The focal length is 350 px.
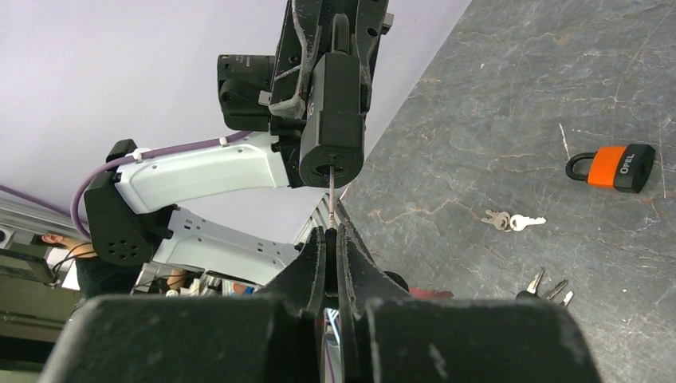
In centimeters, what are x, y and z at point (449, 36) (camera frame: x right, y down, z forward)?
(22.5, -31.3, 68.4)

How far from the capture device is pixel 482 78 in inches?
22.13

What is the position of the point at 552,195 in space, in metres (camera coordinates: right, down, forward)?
(0.251, 0.003, 0.397)

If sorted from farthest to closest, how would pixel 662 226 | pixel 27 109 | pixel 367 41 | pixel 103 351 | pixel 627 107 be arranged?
pixel 27 109 → pixel 627 107 → pixel 662 226 → pixel 367 41 → pixel 103 351

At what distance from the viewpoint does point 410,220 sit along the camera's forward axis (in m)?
0.579

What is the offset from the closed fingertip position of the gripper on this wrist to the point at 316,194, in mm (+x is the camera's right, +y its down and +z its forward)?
(-50, -14, 715)

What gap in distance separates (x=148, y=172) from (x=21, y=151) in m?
0.483

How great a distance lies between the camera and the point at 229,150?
1.194ft

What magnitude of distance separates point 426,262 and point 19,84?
2.451 feet

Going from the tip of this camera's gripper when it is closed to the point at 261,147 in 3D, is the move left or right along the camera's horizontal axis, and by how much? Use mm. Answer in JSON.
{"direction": "left", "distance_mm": 77}

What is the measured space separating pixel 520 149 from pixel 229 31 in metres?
0.539

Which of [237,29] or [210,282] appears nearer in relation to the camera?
[237,29]

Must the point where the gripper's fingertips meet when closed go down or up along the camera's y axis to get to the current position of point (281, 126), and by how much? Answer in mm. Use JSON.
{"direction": "up", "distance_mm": 85}

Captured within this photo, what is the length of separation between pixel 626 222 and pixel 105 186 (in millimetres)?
520

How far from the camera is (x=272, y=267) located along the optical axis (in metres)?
0.495

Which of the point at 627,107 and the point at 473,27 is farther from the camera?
the point at 473,27

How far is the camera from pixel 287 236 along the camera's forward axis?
2.949 ft

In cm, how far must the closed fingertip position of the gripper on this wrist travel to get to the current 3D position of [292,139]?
23.0

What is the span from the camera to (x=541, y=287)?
0.368 meters

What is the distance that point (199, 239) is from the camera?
1.467ft

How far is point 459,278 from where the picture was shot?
1.500 feet

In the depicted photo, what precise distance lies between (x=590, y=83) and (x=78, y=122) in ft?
2.698

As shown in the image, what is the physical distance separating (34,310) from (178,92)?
4.781 meters

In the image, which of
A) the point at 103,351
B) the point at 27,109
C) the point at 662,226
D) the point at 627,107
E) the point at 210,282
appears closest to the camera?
the point at 103,351

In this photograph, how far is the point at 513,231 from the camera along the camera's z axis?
420 mm

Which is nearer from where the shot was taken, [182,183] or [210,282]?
[182,183]

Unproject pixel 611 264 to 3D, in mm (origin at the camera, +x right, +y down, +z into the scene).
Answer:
(263, 68, 325)
